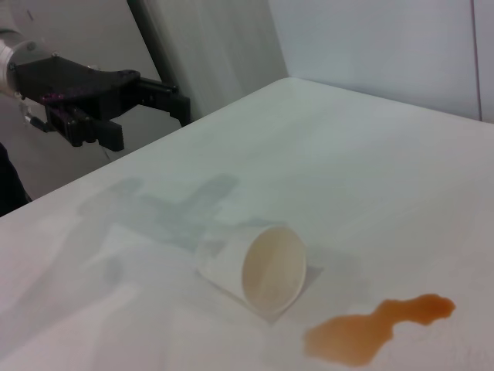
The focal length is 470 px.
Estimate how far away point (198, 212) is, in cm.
58.9
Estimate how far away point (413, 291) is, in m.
0.382
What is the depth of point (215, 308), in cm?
43.2
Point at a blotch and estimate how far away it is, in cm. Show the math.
Pixel: (379, 328)
Opposite edges: (308, 355), (455, 305)
Size in the image = sqrt((455 - 308)**2 + (355 - 305)**2) = 155 px
True size ~ 11.7 cm
Distance from the camera = focal length * true size / size in the image = 470 * 11.7 / 155 = 35.5 cm
